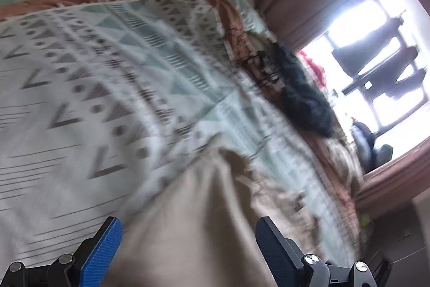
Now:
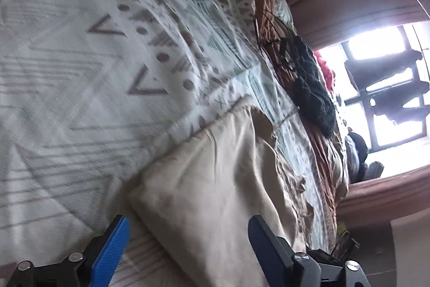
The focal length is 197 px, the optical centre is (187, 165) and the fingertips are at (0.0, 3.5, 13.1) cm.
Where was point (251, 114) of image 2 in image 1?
[220, 155]
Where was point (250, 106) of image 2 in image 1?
[216, 148]
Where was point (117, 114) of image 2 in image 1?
[83, 198]
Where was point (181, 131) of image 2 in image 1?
[138, 200]
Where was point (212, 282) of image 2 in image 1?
out of view
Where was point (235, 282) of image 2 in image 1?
out of view
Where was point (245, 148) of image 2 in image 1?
[215, 193]
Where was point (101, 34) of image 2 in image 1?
[60, 127]
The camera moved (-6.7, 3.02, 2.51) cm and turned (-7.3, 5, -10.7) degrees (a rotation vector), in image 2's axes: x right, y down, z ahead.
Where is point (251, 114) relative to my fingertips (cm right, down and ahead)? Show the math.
Same point in image 1: (220, 155)
Lens distortion: too large to triangulate
Estimated depth ≈ 27.7 cm
Right of the camera ≈ 9.7 cm
Down from the camera ≈ -7.6 cm
Offset = (right, down, depth) - fingertips = (9.7, -7.6, 27.7) - (0.0, 3.5, 13.1) = (9.7, -11.1, 14.6) cm
Would the fingertips close on that exact spot? no
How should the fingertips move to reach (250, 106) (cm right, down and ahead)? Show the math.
Same point in image 1: (216, 148)
Lens distortion: too large to triangulate
Estimated depth ≈ 27.1 cm
Right of the camera ≈ 9.3 cm
Down from the camera ≈ -8.7 cm
Offset = (right, down, depth) - fingertips = (9.3, -8.7, 27.1) - (0.0, 3.5, 13.1) = (9.3, -12.2, 14.0) cm
Would the fingertips close on that exact spot? no
